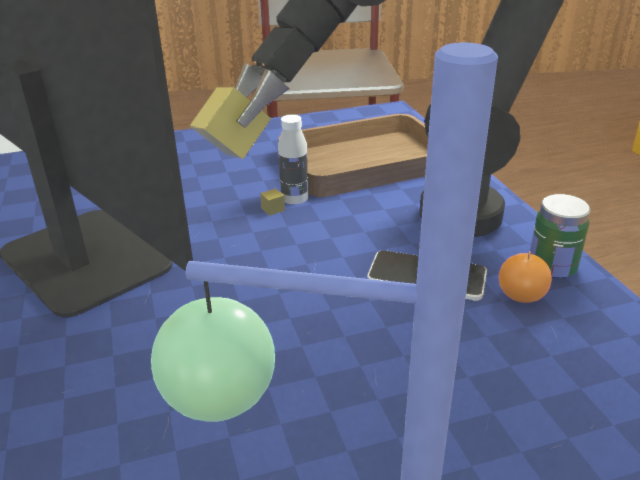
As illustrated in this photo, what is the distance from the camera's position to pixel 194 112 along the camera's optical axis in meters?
3.056

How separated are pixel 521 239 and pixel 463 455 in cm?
41.0

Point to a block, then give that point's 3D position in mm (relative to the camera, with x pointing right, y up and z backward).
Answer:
(272, 202), at (-73, 58, -995)

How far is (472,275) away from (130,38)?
517 mm

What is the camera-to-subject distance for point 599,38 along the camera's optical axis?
3.393 m

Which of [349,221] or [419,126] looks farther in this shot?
[419,126]

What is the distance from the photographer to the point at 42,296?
2.695 feet

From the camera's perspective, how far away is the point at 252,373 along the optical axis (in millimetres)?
330

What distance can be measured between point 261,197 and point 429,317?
734 mm

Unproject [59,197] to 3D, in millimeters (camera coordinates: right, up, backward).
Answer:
(-329, 54, -813)

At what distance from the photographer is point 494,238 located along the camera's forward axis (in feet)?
3.080

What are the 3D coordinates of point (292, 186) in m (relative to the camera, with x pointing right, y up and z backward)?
(-0.043, 0.084, -1.016)

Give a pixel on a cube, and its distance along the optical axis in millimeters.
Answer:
(225, 123), 766 millimeters

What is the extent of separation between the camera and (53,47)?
2.251ft

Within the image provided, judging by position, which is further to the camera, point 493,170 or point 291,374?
point 493,170

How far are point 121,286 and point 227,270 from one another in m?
0.566

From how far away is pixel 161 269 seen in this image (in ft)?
2.848

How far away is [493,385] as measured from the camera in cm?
69.3

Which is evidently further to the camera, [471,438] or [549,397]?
[549,397]
